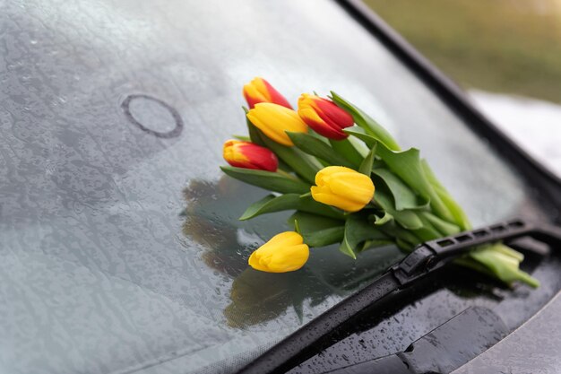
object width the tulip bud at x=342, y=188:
3.6 centimeters
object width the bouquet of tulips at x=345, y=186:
15.7 centimeters
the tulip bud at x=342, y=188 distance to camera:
94.7 centimeters
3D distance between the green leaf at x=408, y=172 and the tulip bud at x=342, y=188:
10.5 centimeters
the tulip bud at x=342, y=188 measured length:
5.2 centimeters
